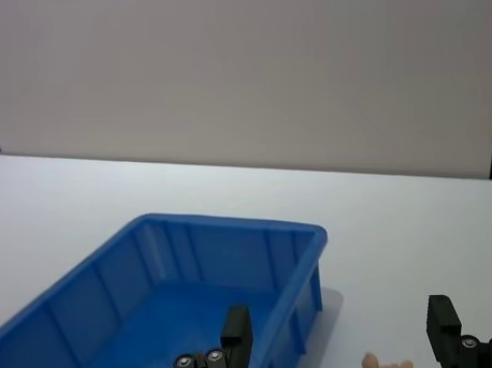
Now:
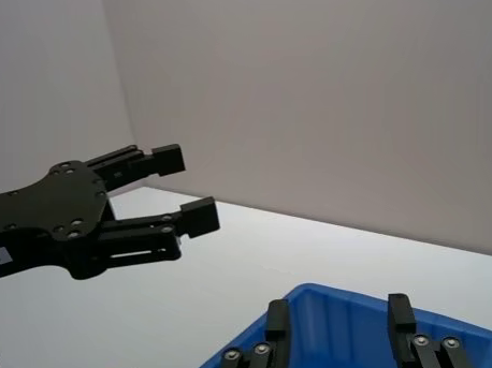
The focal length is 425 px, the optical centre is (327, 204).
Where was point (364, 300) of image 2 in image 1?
[204, 220]
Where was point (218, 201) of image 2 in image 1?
[55, 155]
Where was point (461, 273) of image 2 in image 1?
[307, 188]
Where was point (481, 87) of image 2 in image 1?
[303, 6]
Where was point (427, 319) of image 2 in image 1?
[258, 225]
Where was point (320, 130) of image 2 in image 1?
[153, 64]
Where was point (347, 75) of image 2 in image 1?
[170, 1]
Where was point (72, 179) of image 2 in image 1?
out of view
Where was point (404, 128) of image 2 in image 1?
[237, 54]
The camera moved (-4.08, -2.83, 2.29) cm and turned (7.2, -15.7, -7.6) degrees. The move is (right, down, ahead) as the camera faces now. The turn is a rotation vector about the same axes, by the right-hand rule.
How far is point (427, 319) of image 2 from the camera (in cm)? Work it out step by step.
Same point in image 1: (258, 225)
Lens distortion: small
Corrected for the turn = (258, 225) rotated by (-7.2, 15.7, 7.6) degrees = (369, 277)
Disparity in x = 369 - 427 = -58 px
Pixels from centre = 369 - 327 = 42 px
Depth = (focal length · move right - pixels from centre · move ahead) / disparity = (425 · (-4.08) - 42 · 2.29) / (-58) = (-1734 - 96.18) / (-58) = -1830.18 / (-58) = 31.6 cm
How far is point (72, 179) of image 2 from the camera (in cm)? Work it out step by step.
Same point in image 1: out of view, so can't triangulate
Depth ≈ 23.1 cm
